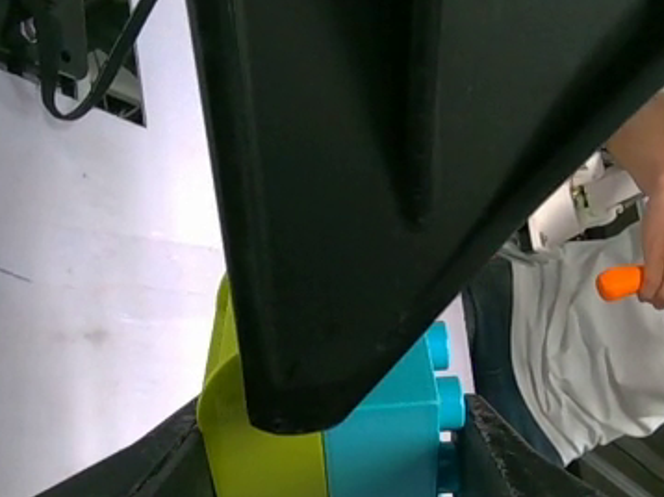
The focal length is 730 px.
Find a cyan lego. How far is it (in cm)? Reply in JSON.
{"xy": [390, 466], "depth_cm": 12.2}
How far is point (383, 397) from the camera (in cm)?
11.7
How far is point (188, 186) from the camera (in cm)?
43.4
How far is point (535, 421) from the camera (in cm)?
120.3
